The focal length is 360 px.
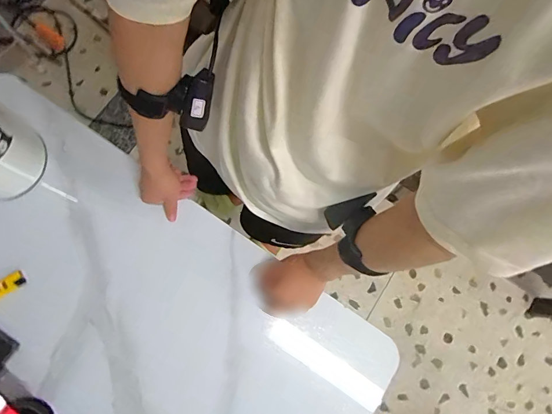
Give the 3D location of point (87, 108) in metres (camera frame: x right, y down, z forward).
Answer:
(-0.764, -0.397, 1.394)

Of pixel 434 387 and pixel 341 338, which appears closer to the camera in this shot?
pixel 341 338

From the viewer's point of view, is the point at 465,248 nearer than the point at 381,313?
Yes

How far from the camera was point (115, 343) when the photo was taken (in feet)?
1.855

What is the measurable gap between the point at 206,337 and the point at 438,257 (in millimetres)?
408

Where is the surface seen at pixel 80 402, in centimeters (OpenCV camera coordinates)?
(-30.6, 30.6, 53.8)

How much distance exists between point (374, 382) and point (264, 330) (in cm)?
20.1

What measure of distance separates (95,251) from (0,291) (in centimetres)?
15.4

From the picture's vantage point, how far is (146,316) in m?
0.586

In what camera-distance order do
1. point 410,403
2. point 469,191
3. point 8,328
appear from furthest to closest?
point 410,403 > point 8,328 > point 469,191

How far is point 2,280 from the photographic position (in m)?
0.552

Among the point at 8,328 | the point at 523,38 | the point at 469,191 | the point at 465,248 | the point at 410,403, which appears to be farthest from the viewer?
the point at 410,403

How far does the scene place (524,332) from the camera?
143.4cm

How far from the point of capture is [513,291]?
145.7cm

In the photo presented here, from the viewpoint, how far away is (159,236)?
2.015 ft

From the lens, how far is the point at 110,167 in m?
0.627

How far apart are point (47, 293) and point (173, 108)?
394mm

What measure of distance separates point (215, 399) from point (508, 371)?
51.09 inches

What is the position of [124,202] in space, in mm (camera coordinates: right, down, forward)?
(-270, -8, 618)

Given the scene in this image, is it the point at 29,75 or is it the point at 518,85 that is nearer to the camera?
the point at 518,85

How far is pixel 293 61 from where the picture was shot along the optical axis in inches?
11.74

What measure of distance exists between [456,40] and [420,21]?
0.028 metres

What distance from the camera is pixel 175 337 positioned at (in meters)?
0.589
